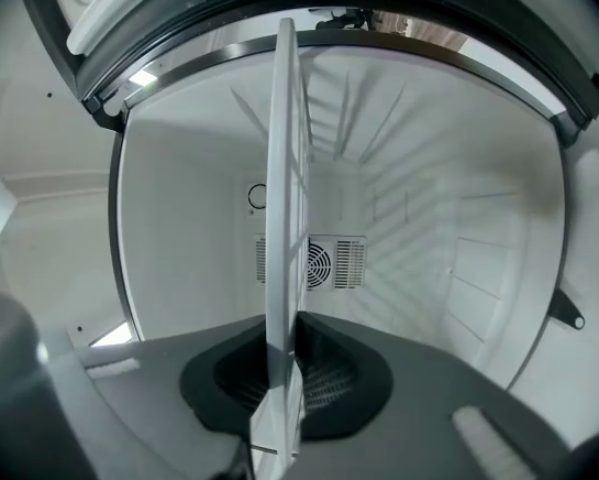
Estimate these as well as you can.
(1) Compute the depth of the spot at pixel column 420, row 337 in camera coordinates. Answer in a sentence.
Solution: It's about 29.0 centimetres away.
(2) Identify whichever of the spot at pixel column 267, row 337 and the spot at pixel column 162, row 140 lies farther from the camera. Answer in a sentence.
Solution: My answer is the spot at pixel column 162, row 140.
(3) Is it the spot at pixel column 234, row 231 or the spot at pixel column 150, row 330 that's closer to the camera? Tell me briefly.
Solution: Looks like the spot at pixel column 150, row 330.
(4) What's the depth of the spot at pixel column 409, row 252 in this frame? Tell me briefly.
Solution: Depth: 27.3 centimetres.
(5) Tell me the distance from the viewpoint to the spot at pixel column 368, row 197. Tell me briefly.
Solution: Approximately 27.2 centimetres.
